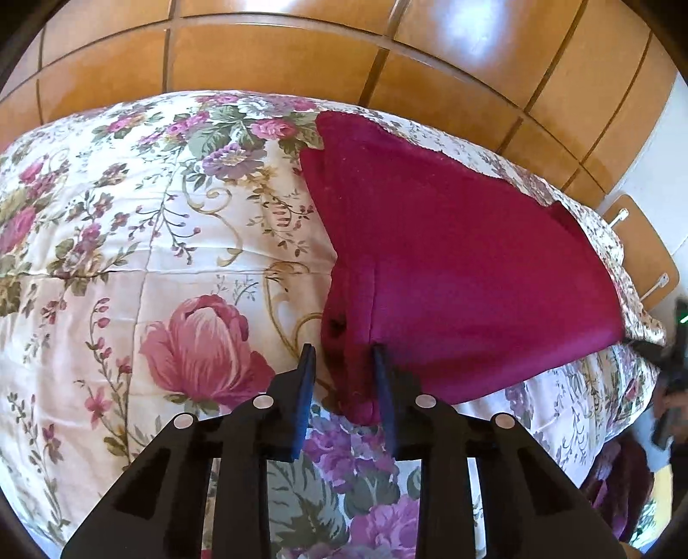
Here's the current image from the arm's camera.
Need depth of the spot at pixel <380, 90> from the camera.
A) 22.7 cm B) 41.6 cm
B)
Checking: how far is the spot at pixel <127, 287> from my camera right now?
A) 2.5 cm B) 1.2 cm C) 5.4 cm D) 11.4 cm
D)
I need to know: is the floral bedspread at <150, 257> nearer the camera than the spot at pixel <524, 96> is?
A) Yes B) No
A)
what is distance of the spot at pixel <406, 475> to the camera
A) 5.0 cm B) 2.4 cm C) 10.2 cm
C)
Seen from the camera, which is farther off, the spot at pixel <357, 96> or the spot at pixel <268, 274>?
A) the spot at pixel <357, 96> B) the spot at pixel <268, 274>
A)
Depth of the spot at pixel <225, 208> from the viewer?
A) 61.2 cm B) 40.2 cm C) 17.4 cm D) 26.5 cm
C)
